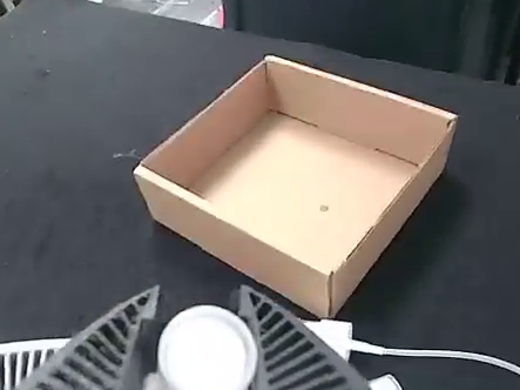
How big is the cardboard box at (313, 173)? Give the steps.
True size ≈ 15.0 cm
Endpoints: (207, 108), (400, 226)
Size in pixels = √((400 − 207)² + (226 − 108)²) = 226 px
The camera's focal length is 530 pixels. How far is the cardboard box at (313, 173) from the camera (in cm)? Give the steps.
Depth = focal length × true size ÷ size in pixels = 530 × 15.0 ÷ 226 = 35.2 cm
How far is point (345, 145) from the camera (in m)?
0.379
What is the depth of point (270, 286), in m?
0.323
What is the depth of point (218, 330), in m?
0.114
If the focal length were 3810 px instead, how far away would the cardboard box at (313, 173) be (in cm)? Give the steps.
Depth = focal length × true size ÷ size in pixels = 3810 × 15.0 ÷ 226 = 252.9 cm
